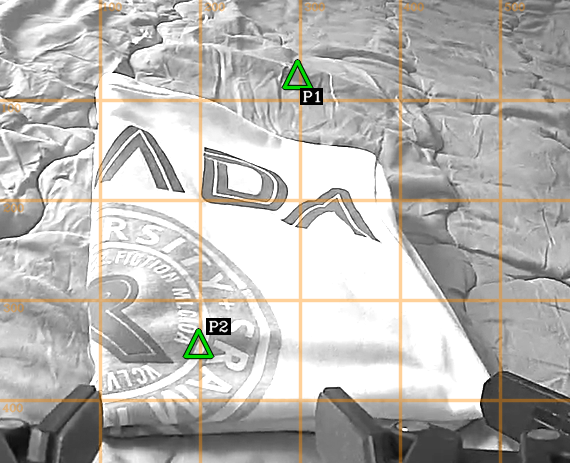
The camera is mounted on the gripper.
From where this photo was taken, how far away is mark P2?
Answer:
0.311m
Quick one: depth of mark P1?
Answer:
0.684m
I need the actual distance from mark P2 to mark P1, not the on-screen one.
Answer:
0.448m
